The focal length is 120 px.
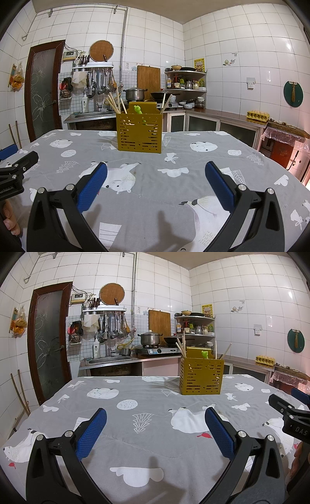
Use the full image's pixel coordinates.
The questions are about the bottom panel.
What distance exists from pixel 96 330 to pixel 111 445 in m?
1.422

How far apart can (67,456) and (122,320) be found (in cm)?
169.0

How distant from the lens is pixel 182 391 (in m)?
0.408

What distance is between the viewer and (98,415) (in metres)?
0.094

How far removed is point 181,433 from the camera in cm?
22.3

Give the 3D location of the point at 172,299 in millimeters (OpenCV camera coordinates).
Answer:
(320, -1405, 1873)

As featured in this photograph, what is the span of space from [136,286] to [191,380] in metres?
1.809

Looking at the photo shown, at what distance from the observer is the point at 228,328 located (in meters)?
1.640

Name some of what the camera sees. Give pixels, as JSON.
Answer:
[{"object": "sink", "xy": [110, 359]}]

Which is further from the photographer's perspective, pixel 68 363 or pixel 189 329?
pixel 189 329

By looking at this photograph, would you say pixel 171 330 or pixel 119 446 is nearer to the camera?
pixel 119 446

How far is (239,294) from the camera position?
4.119 feet

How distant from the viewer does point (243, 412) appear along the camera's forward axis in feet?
0.877

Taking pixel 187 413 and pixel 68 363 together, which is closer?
pixel 187 413

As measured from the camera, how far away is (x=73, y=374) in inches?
52.05

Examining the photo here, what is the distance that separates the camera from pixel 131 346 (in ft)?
5.427

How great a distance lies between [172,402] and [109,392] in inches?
8.86

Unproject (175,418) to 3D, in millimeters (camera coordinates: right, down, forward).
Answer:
(51, 106, 276)
